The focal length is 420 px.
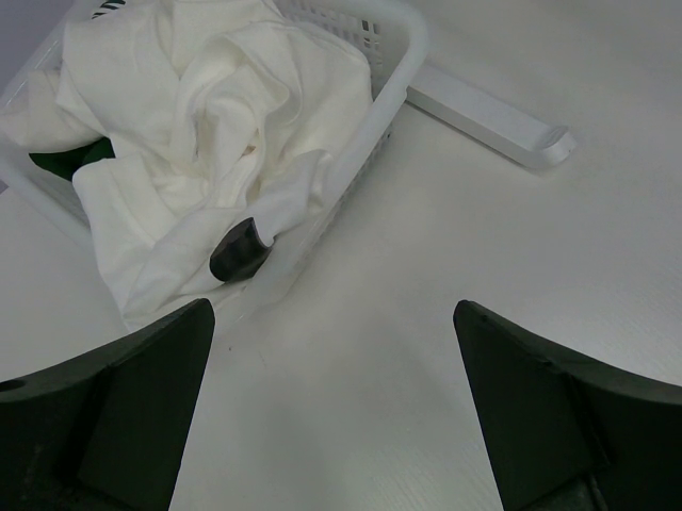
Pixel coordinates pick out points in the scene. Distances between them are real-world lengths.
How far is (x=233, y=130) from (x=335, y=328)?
6.61 inches

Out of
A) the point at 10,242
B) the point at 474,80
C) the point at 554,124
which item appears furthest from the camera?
the point at 10,242

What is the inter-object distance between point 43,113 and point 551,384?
392 mm

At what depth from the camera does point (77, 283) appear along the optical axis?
0.426 meters

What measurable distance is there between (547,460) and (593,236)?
0.262 m

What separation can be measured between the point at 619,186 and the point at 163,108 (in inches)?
13.17

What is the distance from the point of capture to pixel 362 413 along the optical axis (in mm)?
308

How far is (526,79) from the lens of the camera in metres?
0.355

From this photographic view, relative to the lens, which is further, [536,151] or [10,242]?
[10,242]

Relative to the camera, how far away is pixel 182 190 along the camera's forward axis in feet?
0.964

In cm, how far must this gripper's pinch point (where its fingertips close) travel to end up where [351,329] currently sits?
18.5

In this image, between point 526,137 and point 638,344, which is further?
point 526,137

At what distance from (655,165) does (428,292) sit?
19.1cm

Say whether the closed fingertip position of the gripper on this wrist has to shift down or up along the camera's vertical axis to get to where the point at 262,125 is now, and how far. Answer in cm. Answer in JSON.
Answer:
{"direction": "up", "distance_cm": 10.2}

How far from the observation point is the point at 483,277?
31.4 cm

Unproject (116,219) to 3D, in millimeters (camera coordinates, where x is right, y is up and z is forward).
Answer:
(-147, 26, 269)

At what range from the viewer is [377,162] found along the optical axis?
0.370 metres

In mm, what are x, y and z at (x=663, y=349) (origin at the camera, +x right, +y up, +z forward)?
(209, -59, 268)

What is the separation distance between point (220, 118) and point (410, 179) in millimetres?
168

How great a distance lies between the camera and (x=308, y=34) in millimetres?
269

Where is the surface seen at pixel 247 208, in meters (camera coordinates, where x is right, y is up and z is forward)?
(-0.052, 0.028, 0.228)

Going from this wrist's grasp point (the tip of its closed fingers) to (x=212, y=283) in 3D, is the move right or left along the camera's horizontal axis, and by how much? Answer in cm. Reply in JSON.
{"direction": "left", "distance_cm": 7.0}

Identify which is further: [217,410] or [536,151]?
[217,410]

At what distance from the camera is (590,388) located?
7.3 cm

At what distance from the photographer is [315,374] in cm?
32.7

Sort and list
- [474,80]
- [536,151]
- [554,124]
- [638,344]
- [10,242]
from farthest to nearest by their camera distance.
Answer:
[10,242], [474,80], [554,124], [536,151], [638,344]

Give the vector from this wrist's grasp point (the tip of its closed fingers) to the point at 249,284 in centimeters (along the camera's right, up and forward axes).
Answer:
(-5.3, 0.4, 9.9)
